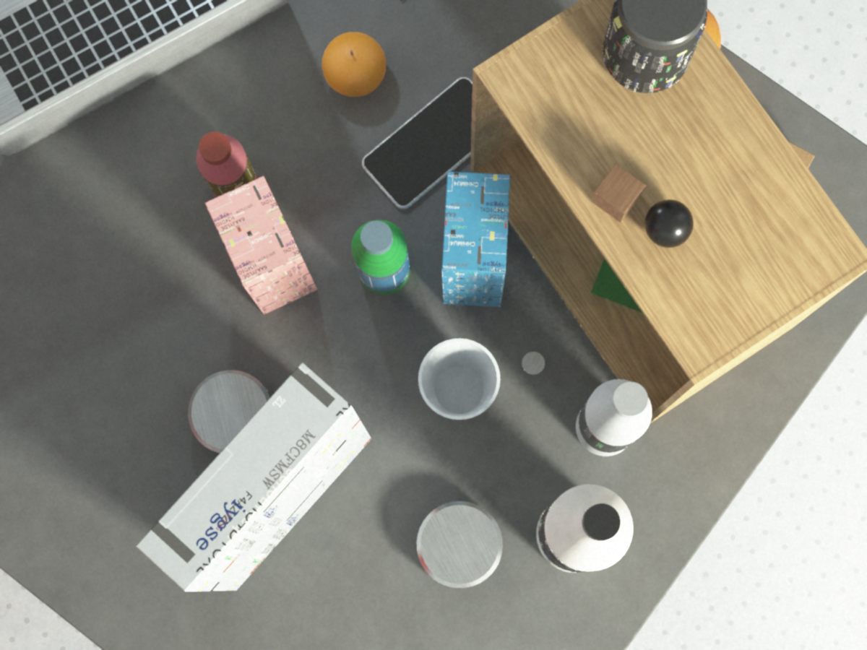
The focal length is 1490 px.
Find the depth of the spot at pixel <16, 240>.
1.56 m
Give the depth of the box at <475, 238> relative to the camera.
1.38 m
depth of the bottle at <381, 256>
1.42 m
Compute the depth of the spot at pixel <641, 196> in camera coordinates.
1.25 m
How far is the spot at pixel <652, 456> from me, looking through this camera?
1.51 m
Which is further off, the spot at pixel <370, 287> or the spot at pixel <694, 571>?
the spot at pixel <694, 571>
